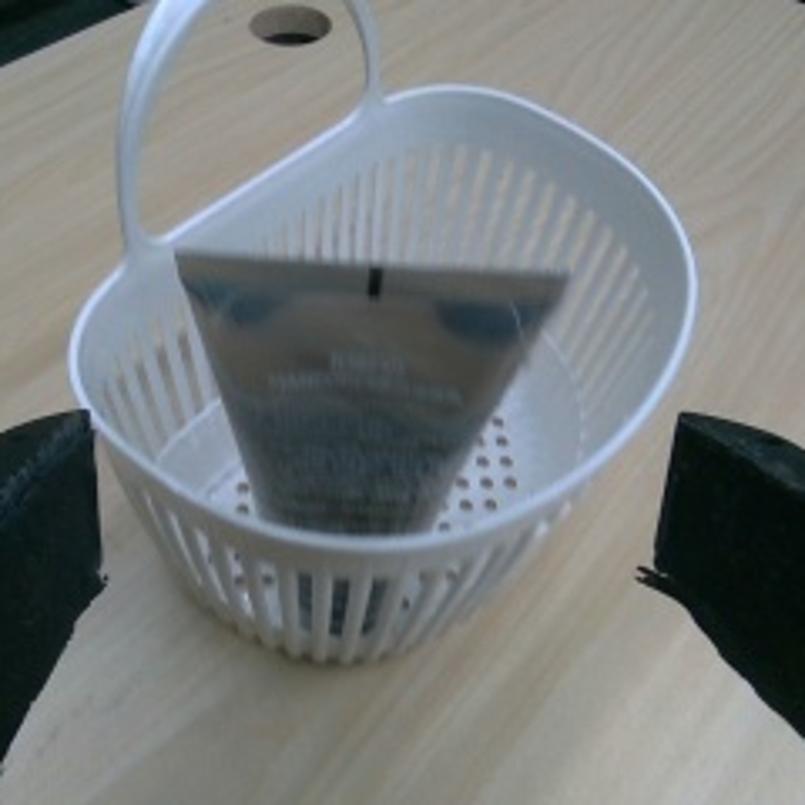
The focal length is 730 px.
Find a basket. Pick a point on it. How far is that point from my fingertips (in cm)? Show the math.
Where the fingertips would meet: at (377, 451), depth: about 11.4 cm
Basket: at (454, 176), depth: about 24.0 cm
Ahead = object depth - fingertip depth = 24.0 - 11.4 = 12.6 cm
Right of the fingertips: about 3.6 cm
Down from the fingertips: about -8.2 cm
Distance = sqrt(ahead^2 + right^2 + down^2) = sqrt(12.6^2 + 3.6^2 + (-8.2)^2) = 15.5 cm
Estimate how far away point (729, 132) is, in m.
0.383
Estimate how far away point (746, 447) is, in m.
0.085
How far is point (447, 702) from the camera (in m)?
0.216
